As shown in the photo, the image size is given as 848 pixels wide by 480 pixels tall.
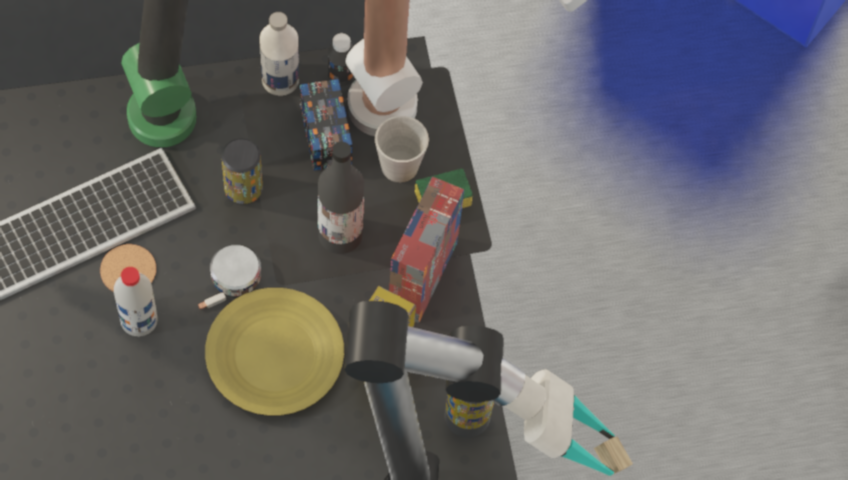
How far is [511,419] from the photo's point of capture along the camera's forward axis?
419.1 cm

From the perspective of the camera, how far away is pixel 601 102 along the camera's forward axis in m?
4.551

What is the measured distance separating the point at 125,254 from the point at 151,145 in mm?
215

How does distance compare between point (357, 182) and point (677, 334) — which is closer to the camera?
point (357, 182)

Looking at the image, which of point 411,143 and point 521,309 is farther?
point 521,309

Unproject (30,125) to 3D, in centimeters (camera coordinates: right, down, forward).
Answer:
(-69.3, -20.2, 346.6)

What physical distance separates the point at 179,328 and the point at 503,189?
130.2 centimetres

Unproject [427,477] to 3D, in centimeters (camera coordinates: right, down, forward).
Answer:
(0.5, 36.8, 305.3)

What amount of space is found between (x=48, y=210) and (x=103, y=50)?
0.633m

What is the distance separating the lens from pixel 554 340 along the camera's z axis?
427.8cm

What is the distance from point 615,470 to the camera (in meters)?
2.915

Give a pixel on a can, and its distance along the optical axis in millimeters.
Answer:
[235,270], 3321 millimeters

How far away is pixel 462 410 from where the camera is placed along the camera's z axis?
3.143 metres

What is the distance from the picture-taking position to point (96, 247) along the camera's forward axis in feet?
10.994

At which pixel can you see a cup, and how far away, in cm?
[401,147], 346.4 cm

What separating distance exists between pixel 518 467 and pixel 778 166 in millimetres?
957

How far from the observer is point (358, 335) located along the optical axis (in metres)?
2.589

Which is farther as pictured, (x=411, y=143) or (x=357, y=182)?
(x=411, y=143)

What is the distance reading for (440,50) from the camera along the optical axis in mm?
4594
